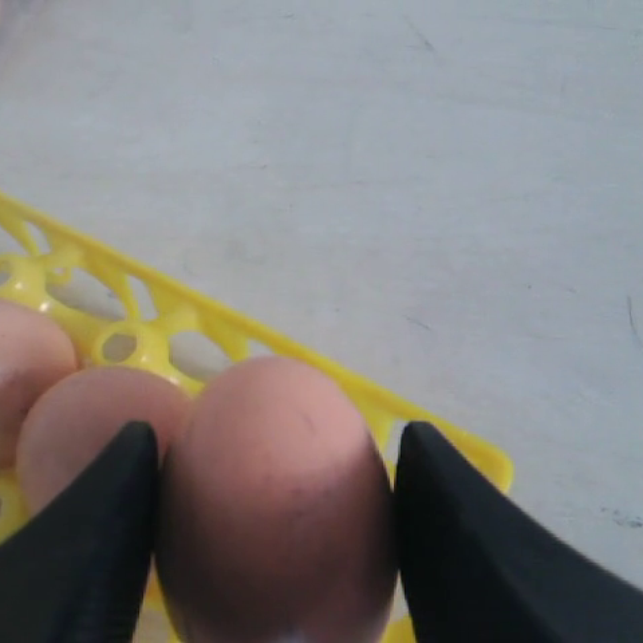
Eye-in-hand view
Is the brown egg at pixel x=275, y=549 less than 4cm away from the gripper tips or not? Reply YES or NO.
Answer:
YES
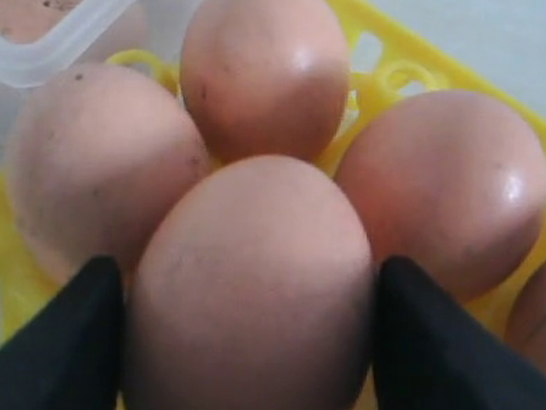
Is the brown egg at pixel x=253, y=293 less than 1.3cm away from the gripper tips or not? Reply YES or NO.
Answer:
NO
